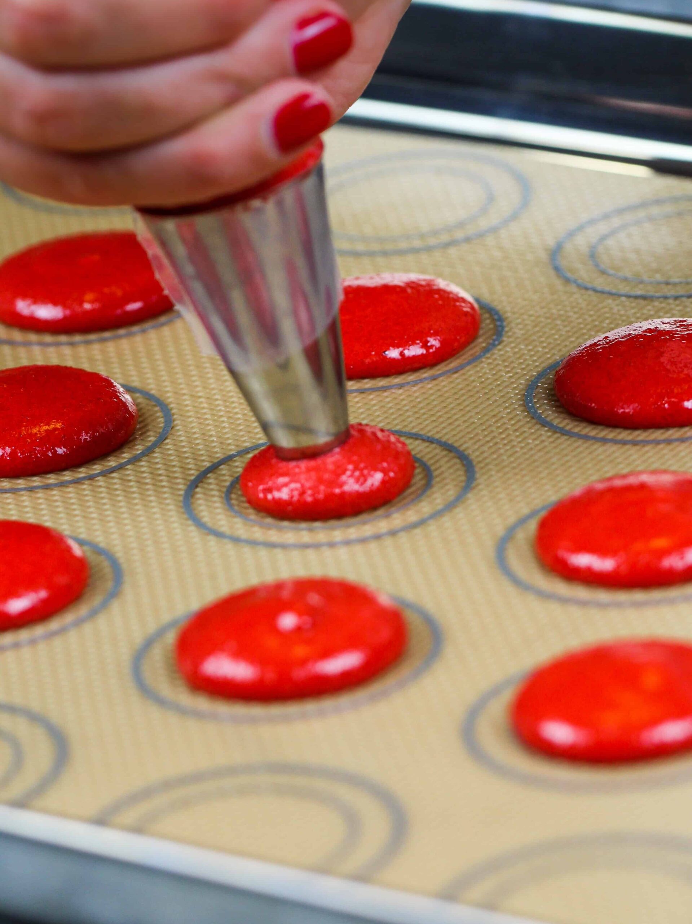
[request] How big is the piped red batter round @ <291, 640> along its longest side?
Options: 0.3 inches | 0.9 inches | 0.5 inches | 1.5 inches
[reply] 1.5 inches
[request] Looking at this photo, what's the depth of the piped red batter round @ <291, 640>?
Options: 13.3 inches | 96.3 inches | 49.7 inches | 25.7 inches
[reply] 13.3 inches
